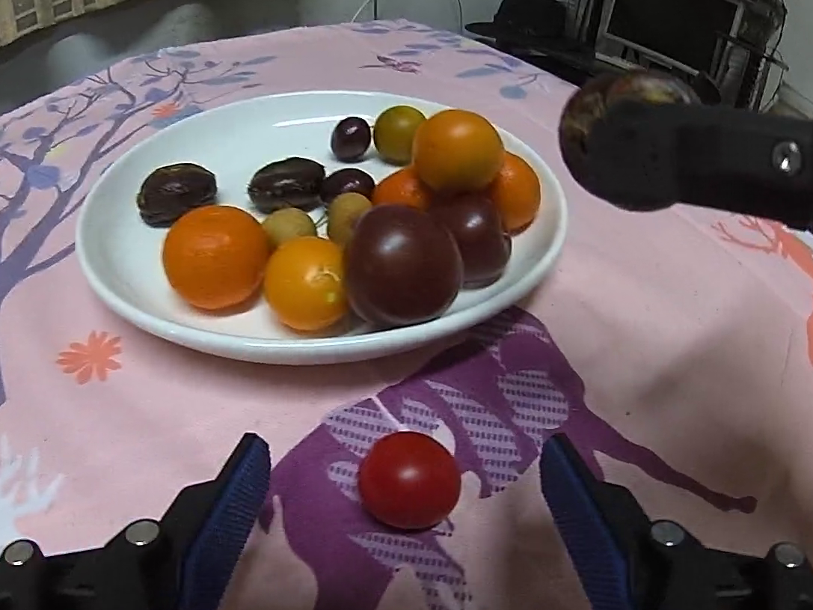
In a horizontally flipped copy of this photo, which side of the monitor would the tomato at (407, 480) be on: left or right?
right

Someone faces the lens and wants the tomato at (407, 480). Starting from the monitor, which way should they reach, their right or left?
right

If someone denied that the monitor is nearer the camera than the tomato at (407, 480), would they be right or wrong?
right

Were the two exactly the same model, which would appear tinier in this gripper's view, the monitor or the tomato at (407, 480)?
the monitor

